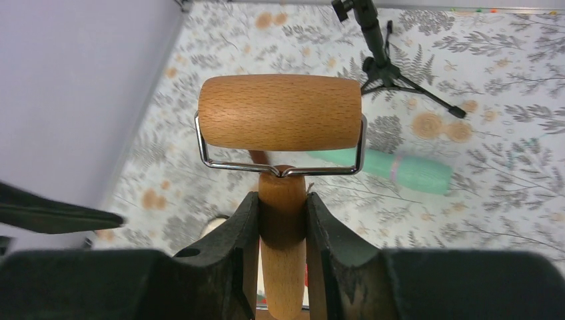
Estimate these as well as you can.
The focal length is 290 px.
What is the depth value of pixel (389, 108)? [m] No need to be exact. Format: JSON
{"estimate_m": 0.44}

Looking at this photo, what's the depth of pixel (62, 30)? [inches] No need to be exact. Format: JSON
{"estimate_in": 23}

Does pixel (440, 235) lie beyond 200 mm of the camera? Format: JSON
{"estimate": true}

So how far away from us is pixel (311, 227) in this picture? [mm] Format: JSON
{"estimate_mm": 106}

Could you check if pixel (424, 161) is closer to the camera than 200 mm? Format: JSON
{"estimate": false}

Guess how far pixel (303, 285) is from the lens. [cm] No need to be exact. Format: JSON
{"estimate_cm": 15}

